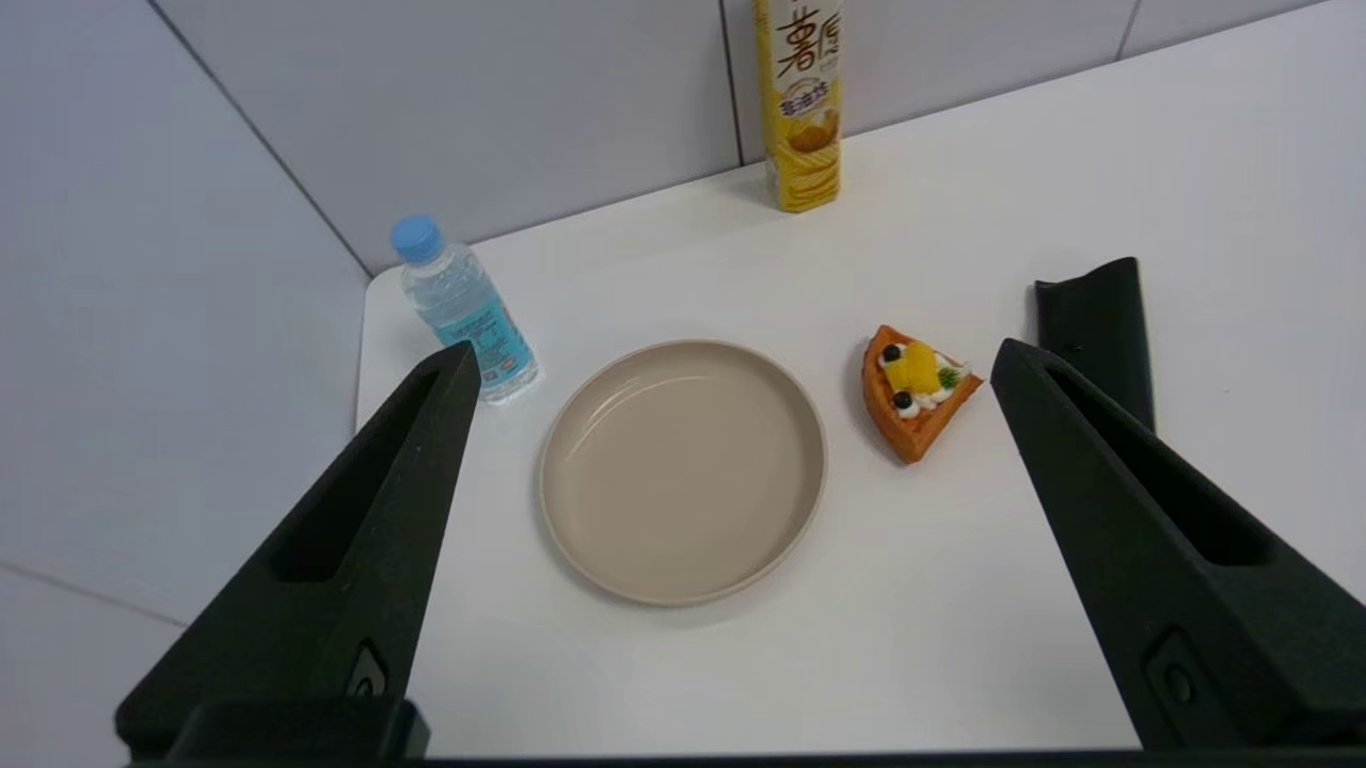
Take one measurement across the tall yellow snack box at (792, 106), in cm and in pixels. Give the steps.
Actual size ≈ 6.5 cm
Edge pixels: (763, 106), (841, 106)
Size in the image = 841 - 763 = 78 px
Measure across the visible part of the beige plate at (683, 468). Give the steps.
Actual size ≈ 20.8 cm
Edge pixels: (575, 392), (787, 551)
Size in the image = √((787 - 575)² + (551 - 392)²) = 265 px
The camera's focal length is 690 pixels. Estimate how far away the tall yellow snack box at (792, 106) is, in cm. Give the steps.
Depth = focal length · actual size / size in the image = 690 · 6.5 / 78 = 57.5 cm
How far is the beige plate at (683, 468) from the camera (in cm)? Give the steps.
Depth = focal length · actual size / size in the image = 690 · 20.8 / 265 = 54.2 cm
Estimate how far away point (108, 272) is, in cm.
39.4
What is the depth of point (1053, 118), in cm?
68.4
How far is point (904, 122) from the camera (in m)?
0.72
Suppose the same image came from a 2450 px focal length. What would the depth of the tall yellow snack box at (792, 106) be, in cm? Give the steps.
Depth = focal length · actual size / size in the image = 2450 · 6.5 / 78 = 204.2 cm
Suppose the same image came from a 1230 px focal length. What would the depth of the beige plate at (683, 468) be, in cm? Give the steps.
Depth = focal length · actual size / size in the image = 1230 · 20.8 / 265 = 96.5 cm
